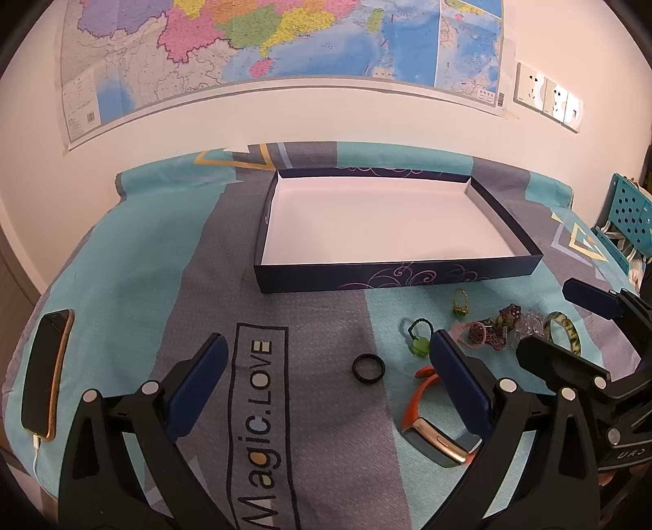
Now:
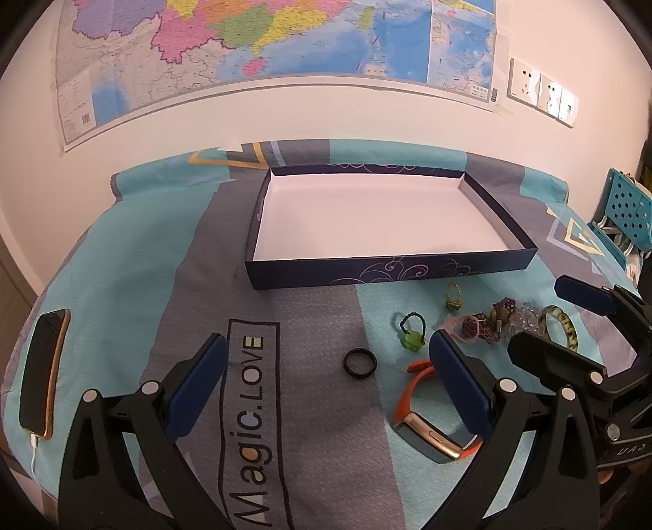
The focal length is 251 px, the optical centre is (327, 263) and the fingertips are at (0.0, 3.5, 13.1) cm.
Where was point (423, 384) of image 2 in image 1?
[431, 389]
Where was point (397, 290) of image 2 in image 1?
[405, 296]
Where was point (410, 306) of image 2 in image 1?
[417, 312]
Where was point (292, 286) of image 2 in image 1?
[301, 291]
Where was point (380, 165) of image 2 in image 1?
[388, 169]
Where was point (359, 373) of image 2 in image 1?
[367, 378]
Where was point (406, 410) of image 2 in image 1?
[414, 415]
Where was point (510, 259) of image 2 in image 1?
[516, 265]
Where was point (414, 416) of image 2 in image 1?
[422, 422]
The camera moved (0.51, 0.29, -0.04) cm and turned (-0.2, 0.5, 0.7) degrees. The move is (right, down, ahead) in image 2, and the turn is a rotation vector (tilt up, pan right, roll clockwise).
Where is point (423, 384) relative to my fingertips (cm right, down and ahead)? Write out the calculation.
Same point in image 1: (431, 389)
Lens distortion: too large to triangulate
Depth: about 14.5 cm
Right of the camera: about 6.4 cm
Down from the camera: about 8.1 cm
Offset = (right, down, depth) - fingertips = (6.4, 8.1, 14.5) - (0.0, 3.5, 13.1) = (6.4, 4.6, 1.4) cm
Between the fingers? no
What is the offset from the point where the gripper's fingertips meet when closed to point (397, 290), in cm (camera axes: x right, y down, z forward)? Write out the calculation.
Same point in image 1: (405, 296)
Lens distortion: small
Without the rotation = (405, 296) rotated by (0.2, -0.5, -0.7) degrees = (403, 294)
Disparity in x = 403 - 397 = 6 px, too small to triangulate
Depth: about 20.5 cm
Right of the camera: about 5.9 cm
Down from the camera: about 2.3 cm
Offset = (right, down, depth) - fingertips = (5.9, 2.3, 20.5) - (0.0, 3.5, 13.1) = (5.9, -1.2, 7.4) cm
Between the fingers? no
